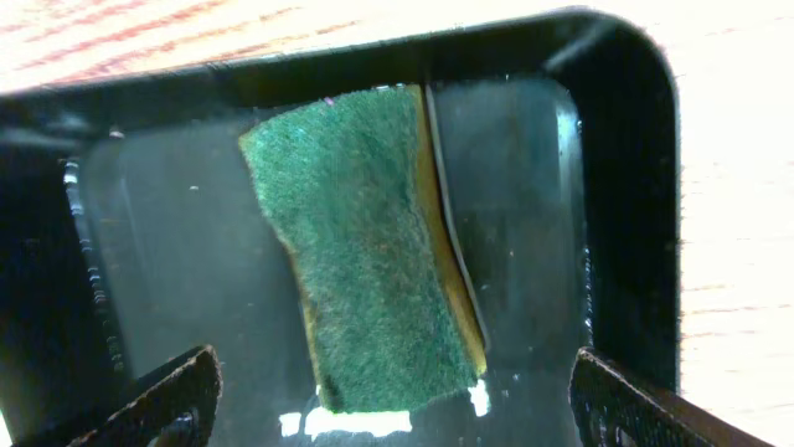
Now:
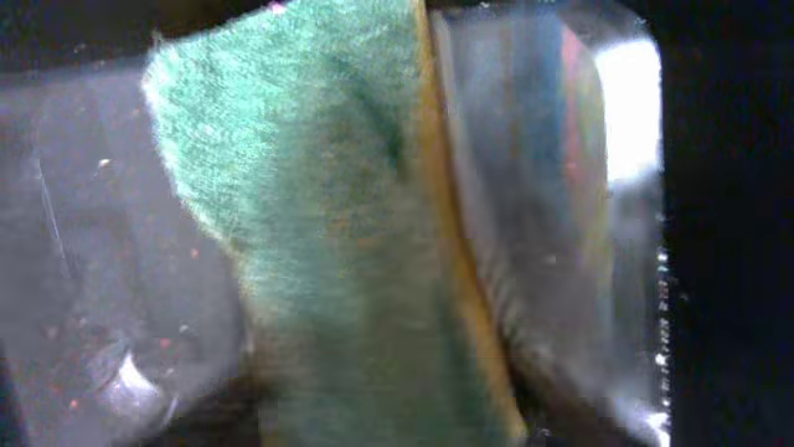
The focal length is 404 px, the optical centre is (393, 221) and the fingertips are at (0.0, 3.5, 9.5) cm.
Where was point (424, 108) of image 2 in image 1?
[419, 157]
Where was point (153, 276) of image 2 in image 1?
[227, 267]
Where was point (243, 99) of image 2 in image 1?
[307, 157]
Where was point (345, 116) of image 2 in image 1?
[370, 169]
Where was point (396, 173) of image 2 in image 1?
[403, 201]
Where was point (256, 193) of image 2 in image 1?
[310, 213]
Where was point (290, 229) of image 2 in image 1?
[332, 236]
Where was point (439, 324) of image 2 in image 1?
[430, 298]
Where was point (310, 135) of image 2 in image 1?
[348, 181]
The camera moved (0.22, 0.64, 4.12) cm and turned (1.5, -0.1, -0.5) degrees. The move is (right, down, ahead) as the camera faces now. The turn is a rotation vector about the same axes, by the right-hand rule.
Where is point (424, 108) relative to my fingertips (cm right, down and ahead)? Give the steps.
Same point in image 1: (419, 157)
Lens distortion: small
Without the rotation = (419, 157) rotated by (-1.5, 0.1, 0.5) degrees = (420, 168)
Parallax in y = 168 − 108 = 60 px
Pixels from centre = 168 − 221 = -53 px
Depth = (focal length × move down − pixels from centre × move ahead) / parallax = (404 × 0.64 − (-53) × 4.12) / 60 = (258.56 − (-218.36)) / 60 = 476.92 / 60 = 7.9 cm
Right of the camera = (x − centre x) × depth / focal length = (424 − 393) × 7.9 / 404 = 0.6 cm
Down from the camera = (y − centre y) × depth / focal length = (108 − 221) × 7.9 / 404 = -2.2 cm
Offset = (right, down, depth) − fingertips = (0.6, -2.2, 7.9) − (0.0, 3.5, 9.5) = (0.6, -5.7, -1.6) cm
Between the fingers? no
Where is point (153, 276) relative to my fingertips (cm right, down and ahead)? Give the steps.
Same point in image 1: (227, 267)
Lens distortion: small
Without the rotation = (227, 267) rotated by (-1.5, 0.1, 0.5) degrees = (227, 276)
Parallax in x = 227 − 153 = 74 px
Pixels from centre = 227 − 393 = -166 px
Depth = (focal length × move right − pixels from centre × move ahead) / parallax = (404 × 0.22 − (-166) × 4.12) / 74 = (88.88 − (-683.92)) / 74 = 772.8 / 74 = 10.4 cm
Right of the camera = (x − centre x) × depth / focal length = (153 − 393) × 10.4 / 404 = -6.2 cm
Down from the camera = (y − centre y) × depth / focal length = (276 − 221) × 10.4 / 404 = 1.4 cm
Offset = (right, down, depth) − fingertips = (-6.2, 1.4, 10.4) − (0.0, 3.5, 9.5) = (-6.2, -2.1, 0.9) cm
Between the fingers? no
